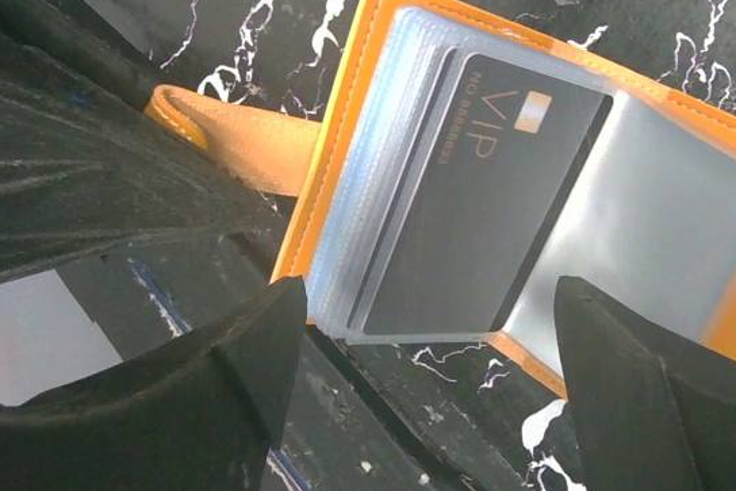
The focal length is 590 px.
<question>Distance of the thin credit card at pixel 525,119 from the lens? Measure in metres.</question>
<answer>0.157 m</answer>
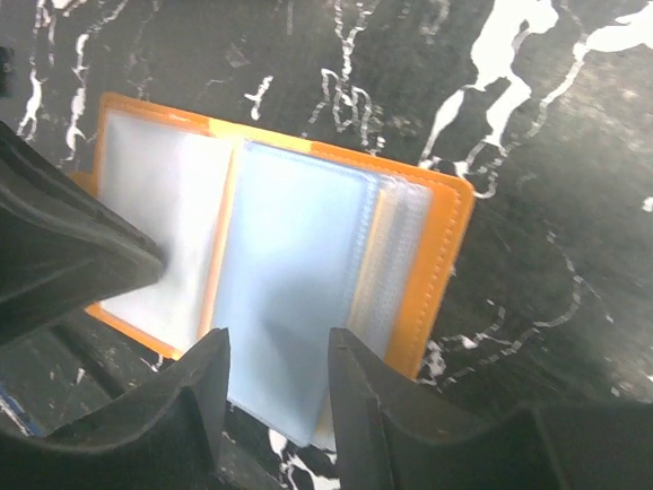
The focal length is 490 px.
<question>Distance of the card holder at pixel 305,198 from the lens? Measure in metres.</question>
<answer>0.153 m</answer>
